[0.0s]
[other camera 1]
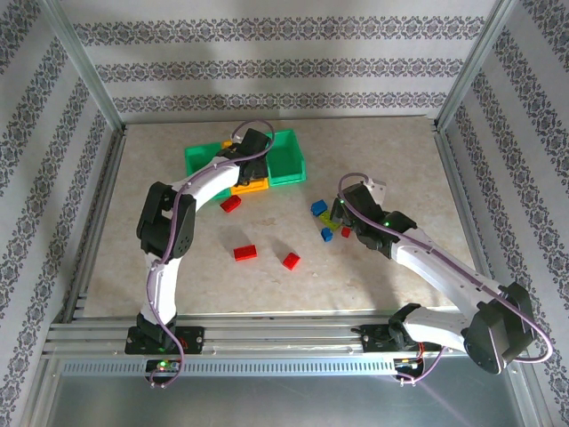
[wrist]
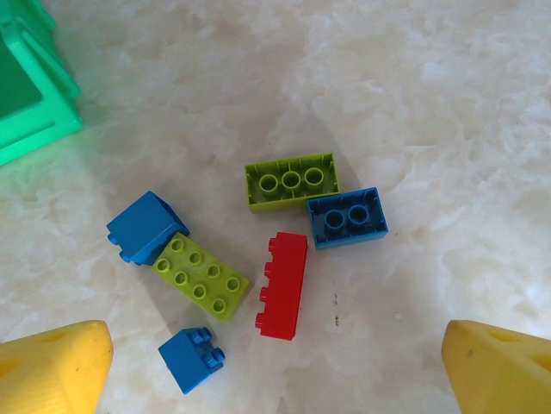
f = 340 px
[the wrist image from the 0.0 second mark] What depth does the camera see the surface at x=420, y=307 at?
0.224 m
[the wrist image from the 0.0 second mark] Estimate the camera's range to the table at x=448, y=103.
0.264 m
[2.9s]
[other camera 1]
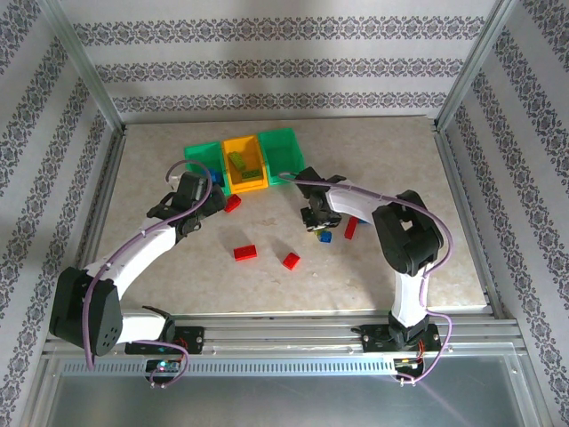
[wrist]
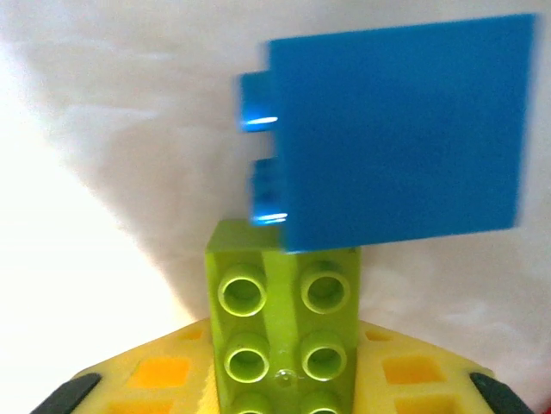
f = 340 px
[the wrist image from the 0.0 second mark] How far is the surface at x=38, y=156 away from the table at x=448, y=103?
0.345 m
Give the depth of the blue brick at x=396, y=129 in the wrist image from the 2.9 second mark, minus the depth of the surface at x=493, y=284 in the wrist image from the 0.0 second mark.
-0.173 m
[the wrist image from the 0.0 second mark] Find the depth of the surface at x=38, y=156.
0.291 m
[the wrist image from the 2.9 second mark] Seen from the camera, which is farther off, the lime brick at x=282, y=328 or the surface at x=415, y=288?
The surface at x=415, y=288
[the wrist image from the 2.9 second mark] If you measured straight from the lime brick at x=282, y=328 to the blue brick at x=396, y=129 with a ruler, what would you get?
0.045 m
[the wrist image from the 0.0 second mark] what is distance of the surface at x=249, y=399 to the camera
0.219 m
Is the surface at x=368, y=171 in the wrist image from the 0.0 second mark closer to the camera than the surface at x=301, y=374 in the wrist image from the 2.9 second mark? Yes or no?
No
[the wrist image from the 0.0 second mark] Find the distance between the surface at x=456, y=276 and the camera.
0.227 m
